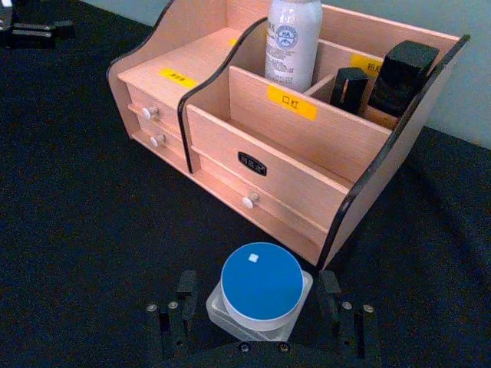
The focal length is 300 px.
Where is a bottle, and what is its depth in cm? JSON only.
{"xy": [294, 19], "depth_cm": 23.1}
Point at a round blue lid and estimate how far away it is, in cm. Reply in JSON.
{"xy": [261, 275], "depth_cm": 19.1}
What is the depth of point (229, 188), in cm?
30.9
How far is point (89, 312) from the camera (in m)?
0.236
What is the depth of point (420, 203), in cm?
30.1
